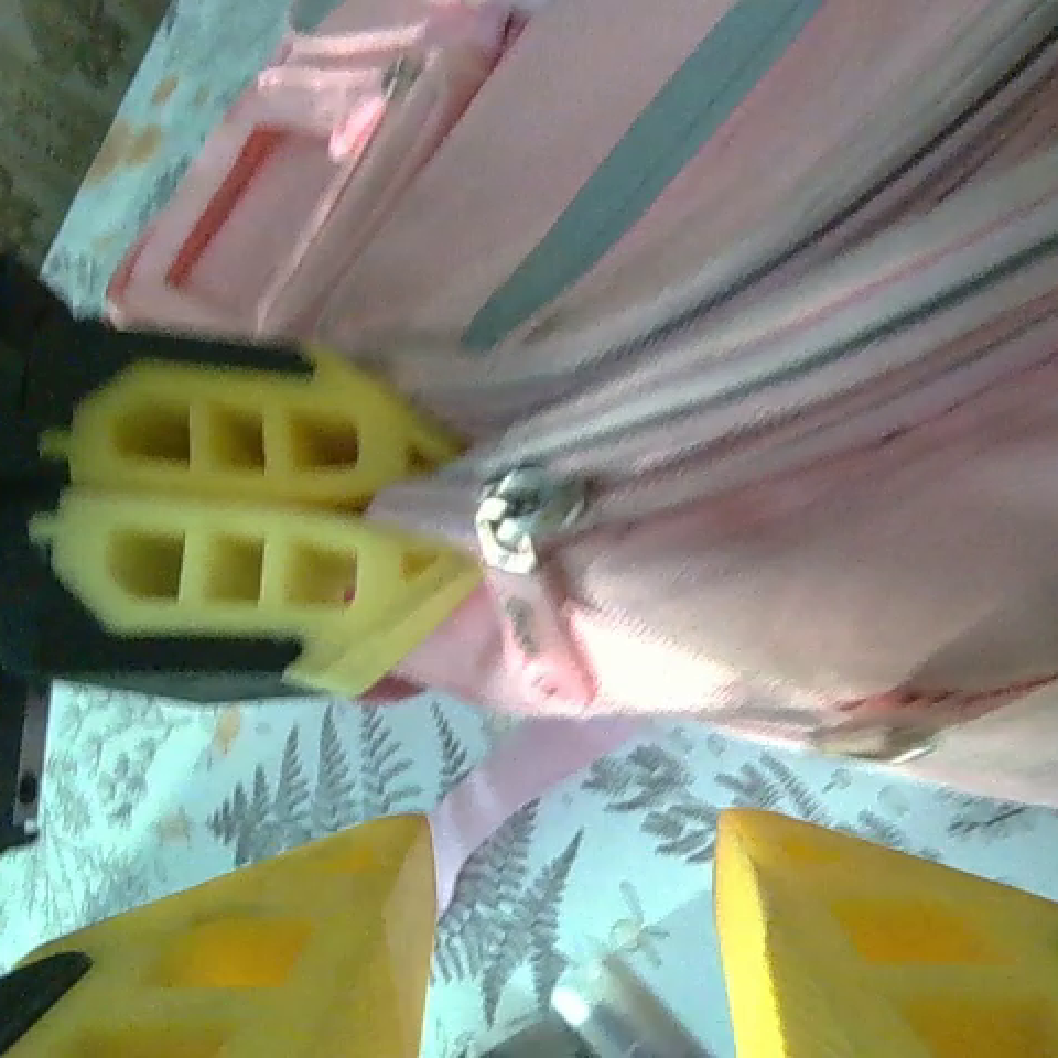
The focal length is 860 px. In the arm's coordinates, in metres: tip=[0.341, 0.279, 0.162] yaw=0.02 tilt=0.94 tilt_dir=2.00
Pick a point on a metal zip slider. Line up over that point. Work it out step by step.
Metal zip slider: at (510, 516)
Spot straight below the gripper: (859, 865)
Gap right in the picture: about -0.007 m
Gap up in the picture: about 0.040 m
Picture right, in the arm's axes = (cos(yaw), sin(yaw)) = (cos(0.02), sin(0.02)) = (1.000, 0.020)
Picture up, in the arm's axes = (-sin(yaw), cos(yaw)) = (-0.020, 1.000)
Move = gap right * picture right + gap up * picture up = -0.007 * (1.000, 0.020) + 0.040 * (-0.020, 1.000) = (-0.008, 0.040) m
Goal = tip + move = (0.341, 0.279) + (-0.008, 0.040) = (0.333, 0.319) m
Length of the move = sqrt((-0.008)^2 + 0.040^2) = 0.041 m
Lined up already (within 0.02 m)? 0.041 >= 0.02, so no
